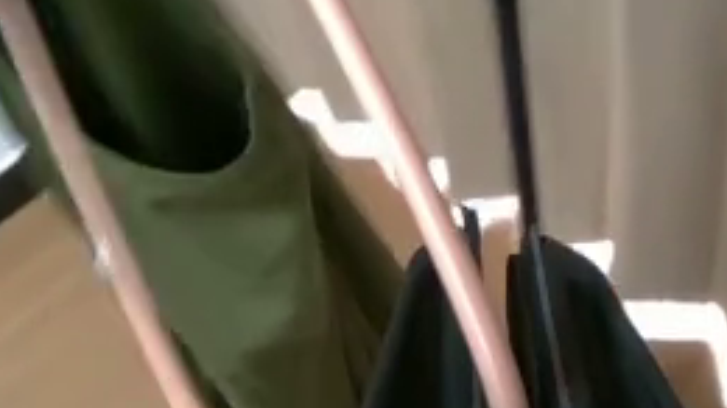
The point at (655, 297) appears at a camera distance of 45.3 inches.
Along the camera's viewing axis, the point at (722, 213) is 37.9 inches out.
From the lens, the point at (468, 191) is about 52.7 inches away.
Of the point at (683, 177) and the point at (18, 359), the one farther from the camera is the point at (18, 359).
